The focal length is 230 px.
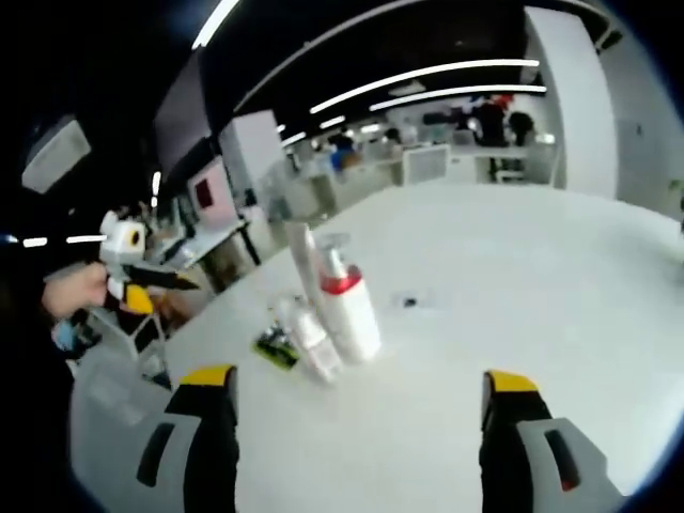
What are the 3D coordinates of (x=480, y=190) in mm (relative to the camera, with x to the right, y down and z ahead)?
(490, -305, 761)

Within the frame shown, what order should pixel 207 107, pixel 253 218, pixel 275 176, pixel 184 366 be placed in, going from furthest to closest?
pixel 275 176, pixel 253 218, pixel 207 107, pixel 184 366

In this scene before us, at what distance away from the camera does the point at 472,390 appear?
0.649ft

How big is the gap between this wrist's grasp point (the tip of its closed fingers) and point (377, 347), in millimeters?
153

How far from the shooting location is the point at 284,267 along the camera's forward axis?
605mm

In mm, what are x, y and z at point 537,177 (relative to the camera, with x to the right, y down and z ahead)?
(1558, -777, 1374)

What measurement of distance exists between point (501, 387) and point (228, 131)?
4986 millimetres

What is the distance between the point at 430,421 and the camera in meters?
0.18

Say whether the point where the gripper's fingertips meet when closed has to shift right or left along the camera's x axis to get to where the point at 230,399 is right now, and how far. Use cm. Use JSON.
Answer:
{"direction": "left", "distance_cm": 6.4}

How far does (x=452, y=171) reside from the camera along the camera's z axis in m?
1.95

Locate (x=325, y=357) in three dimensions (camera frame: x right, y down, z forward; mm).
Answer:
(-33, 96, 230)

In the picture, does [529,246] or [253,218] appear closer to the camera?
[529,246]

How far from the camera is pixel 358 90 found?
3668 mm

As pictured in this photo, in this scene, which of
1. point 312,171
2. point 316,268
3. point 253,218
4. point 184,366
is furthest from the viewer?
point 312,171

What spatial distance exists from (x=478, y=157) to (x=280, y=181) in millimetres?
3382

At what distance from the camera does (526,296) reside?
0.28 m

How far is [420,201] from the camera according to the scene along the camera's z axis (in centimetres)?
79.9

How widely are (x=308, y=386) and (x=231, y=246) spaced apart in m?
1.91

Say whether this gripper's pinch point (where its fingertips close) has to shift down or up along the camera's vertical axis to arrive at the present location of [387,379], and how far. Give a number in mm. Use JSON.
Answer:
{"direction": "down", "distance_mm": 78}

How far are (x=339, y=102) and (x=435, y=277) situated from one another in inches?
197.93

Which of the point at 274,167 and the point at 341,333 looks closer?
the point at 341,333

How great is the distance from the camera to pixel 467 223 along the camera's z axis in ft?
1.77

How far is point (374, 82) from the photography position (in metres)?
3.48

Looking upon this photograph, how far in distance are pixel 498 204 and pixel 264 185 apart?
163.96 inches

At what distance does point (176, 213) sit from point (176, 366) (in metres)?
1.17

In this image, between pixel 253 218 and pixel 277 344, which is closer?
pixel 277 344

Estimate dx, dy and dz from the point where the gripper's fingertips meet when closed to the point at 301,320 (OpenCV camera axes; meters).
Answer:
(-0.064, -0.005, 0.085)
